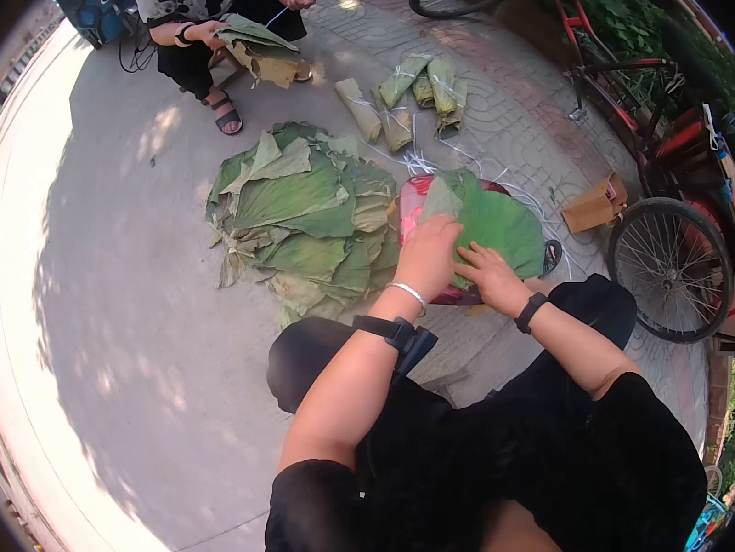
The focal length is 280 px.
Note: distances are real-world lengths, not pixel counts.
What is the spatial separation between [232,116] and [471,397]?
1.33 metres

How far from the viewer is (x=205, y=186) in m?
0.87

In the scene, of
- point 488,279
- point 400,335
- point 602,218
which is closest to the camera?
point 400,335

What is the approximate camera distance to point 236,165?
82.1cm

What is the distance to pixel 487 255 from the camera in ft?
1.60

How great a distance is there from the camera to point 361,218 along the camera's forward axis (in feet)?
2.37

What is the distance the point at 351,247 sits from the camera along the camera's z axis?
0.73 m

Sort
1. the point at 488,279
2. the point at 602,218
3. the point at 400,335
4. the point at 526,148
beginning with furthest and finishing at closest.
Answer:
the point at 526,148, the point at 602,218, the point at 488,279, the point at 400,335

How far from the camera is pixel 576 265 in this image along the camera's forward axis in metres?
0.81

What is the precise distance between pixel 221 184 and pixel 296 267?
404 mm

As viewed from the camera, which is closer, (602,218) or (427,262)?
(427,262)

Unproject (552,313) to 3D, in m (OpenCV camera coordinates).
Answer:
(0.291, 0.058, 0.372)

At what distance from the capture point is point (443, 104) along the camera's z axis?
0.78m

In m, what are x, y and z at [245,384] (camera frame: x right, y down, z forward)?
(-0.387, 0.338, 0.784)

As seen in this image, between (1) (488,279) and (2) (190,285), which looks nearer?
(1) (488,279)

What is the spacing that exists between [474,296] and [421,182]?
0.844 feet

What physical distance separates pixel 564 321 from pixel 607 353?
0.296 feet

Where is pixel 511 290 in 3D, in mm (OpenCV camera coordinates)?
(235, 22, 420)

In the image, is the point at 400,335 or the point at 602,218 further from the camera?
the point at 602,218

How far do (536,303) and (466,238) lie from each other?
0.657ft

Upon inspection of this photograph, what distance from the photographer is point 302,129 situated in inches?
31.99

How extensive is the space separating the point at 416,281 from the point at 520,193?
742mm

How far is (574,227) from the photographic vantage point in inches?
31.27
